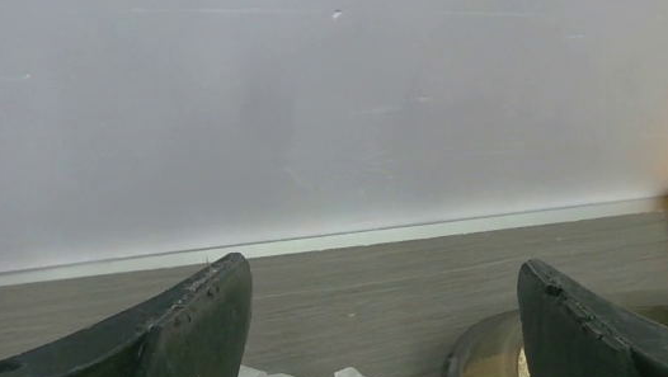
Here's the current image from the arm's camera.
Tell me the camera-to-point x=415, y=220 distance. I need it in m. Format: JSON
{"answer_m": 0.552}

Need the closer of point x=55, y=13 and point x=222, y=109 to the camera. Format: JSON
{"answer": "point x=55, y=13"}

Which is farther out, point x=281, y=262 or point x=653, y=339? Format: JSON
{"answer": "point x=281, y=262"}

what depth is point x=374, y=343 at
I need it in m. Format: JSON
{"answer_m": 0.463}

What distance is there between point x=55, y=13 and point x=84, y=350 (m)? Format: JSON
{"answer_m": 0.299}

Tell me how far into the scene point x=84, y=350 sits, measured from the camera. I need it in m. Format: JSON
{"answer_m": 0.086}

